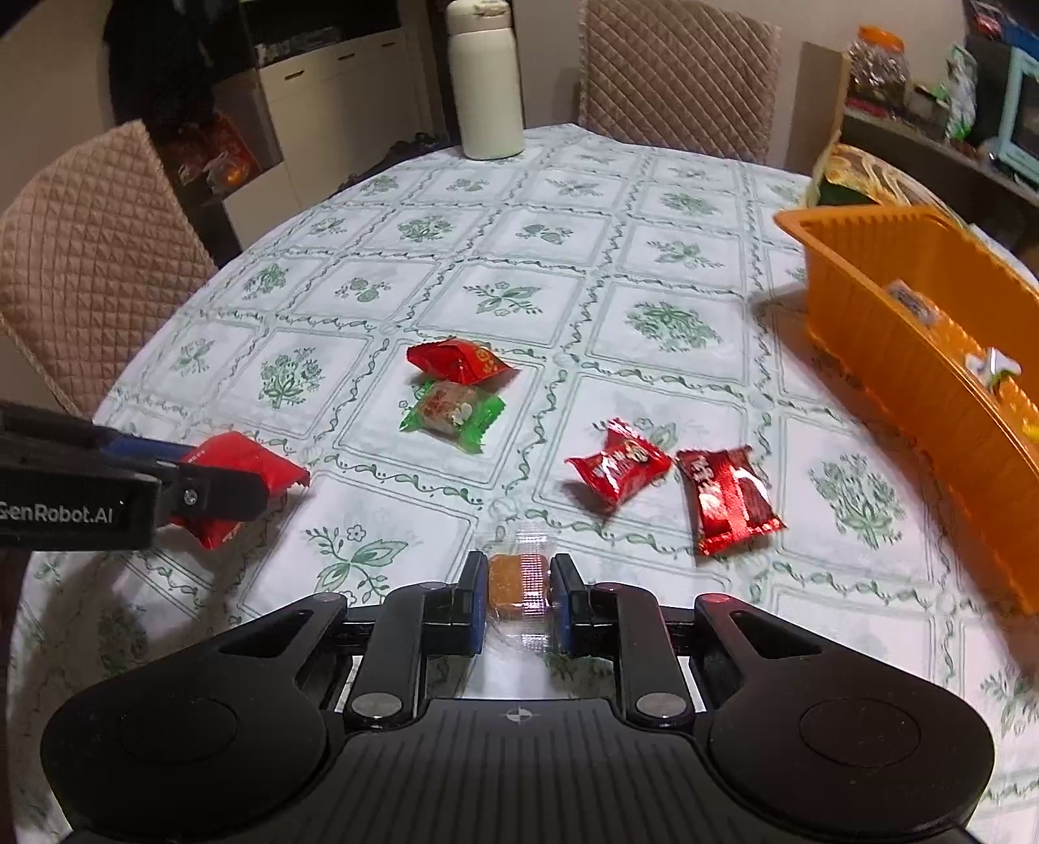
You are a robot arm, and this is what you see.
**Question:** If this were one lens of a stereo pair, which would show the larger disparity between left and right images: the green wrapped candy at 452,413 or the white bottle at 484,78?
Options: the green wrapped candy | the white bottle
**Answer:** the green wrapped candy

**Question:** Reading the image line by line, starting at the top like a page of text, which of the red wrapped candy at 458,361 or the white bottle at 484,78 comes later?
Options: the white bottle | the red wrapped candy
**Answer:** the red wrapped candy

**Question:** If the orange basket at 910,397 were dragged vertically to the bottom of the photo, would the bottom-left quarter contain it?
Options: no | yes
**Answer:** no

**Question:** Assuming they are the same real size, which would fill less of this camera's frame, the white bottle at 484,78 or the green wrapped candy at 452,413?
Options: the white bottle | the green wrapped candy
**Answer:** the white bottle

